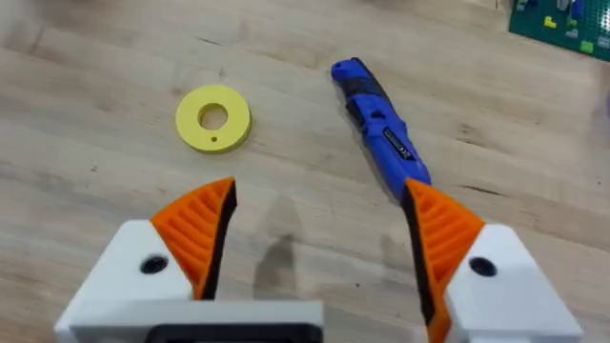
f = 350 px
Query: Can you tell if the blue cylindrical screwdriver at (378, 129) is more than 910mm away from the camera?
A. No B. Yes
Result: A
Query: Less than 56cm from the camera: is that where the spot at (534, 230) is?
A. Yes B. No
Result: A
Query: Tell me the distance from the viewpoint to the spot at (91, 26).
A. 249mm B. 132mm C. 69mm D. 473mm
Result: D
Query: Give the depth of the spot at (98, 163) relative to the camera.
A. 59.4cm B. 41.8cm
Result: B
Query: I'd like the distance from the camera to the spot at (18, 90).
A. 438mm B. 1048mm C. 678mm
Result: A
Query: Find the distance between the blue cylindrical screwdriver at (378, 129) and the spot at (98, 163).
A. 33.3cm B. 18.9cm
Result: A
